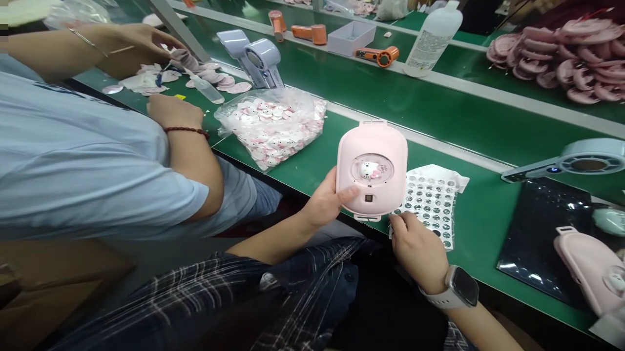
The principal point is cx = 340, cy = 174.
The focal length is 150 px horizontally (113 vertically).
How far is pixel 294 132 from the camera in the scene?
0.339m

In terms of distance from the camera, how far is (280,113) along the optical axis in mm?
398

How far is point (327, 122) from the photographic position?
0.427 metres

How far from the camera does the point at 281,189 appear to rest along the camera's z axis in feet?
1.751

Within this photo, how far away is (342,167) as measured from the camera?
0.714 ft

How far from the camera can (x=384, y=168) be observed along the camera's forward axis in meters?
0.202

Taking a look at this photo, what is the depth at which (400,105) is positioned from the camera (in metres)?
0.686

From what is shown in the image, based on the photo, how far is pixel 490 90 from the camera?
0.535 metres

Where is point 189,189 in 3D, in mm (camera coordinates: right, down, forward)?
(-237, 32, 239)

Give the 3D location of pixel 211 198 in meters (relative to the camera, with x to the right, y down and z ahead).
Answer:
(-0.239, 0.062, 0.284)

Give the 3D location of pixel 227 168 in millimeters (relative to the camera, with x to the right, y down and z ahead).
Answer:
(-329, -20, 444)

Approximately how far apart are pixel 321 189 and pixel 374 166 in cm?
8.6

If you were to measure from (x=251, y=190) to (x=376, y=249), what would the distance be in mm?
433

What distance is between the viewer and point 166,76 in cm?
47.5

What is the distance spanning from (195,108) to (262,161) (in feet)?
0.704
